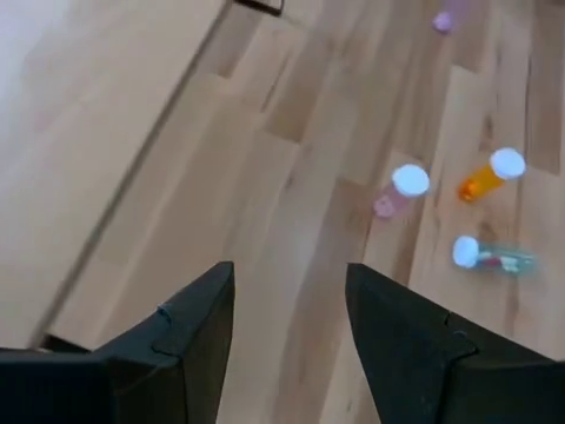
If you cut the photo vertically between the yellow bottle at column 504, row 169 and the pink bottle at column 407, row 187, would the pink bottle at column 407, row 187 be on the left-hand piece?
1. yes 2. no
1.
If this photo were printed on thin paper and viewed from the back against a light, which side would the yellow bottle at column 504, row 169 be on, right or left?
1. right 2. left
2.
